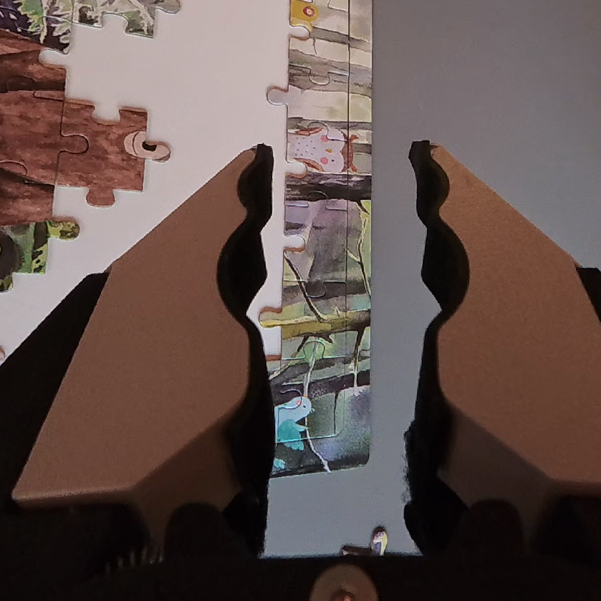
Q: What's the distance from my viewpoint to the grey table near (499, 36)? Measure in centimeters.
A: 30.6 centimeters
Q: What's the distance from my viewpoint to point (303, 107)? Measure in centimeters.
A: 26.4 centimeters
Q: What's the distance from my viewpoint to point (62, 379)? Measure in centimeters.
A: 8.2 centimeters
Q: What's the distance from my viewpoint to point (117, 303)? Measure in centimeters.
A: 9.2 centimeters
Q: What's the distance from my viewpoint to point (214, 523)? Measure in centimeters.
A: 6.6 centimeters
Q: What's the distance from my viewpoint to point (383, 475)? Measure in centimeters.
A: 28.1 centimeters
